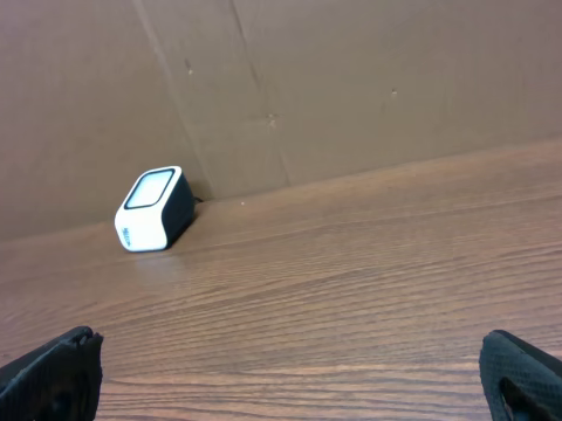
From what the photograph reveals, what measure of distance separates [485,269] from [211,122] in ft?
1.525

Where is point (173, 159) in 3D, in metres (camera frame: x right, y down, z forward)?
(-0.189, -0.090, 0.683)

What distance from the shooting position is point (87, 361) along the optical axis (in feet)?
0.300

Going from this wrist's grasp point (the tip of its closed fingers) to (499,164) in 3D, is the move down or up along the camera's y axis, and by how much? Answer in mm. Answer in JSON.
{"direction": "up", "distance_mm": 98}

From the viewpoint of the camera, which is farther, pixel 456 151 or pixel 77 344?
pixel 456 151

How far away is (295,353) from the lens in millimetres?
326

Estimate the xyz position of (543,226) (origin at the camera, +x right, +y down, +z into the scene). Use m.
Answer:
(0.267, 0.016, 0.369)

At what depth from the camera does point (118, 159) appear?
714mm

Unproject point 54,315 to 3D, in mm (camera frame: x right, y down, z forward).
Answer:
(-295, 137, 509)

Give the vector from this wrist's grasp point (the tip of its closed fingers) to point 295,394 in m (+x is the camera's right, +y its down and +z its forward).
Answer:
(0.007, 0.107, 0.195)

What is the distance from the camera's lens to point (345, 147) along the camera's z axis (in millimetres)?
603

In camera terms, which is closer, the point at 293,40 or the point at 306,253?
the point at 306,253

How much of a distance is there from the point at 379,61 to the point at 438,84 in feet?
0.296

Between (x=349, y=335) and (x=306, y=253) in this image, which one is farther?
(x=306, y=253)

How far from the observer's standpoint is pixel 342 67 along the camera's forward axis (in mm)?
544

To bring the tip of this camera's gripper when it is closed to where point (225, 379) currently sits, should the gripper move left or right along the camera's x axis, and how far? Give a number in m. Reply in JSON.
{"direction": "left", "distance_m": 0.051}

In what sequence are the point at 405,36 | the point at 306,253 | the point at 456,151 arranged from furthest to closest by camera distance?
the point at 456,151 → the point at 405,36 → the point at 306,253

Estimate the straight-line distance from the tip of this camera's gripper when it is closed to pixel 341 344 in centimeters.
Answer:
24.3

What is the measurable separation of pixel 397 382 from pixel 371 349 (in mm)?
37

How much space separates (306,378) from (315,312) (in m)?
0.073

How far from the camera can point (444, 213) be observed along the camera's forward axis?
44.1cm

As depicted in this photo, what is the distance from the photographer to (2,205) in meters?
0.862

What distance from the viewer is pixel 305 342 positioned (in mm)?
333

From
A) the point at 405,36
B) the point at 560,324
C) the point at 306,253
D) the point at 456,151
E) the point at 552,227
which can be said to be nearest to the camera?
the point at 560,324

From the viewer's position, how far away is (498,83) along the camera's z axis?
20.08 inches

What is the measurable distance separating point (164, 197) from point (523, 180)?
0.489 m

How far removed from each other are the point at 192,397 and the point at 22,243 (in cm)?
67.4
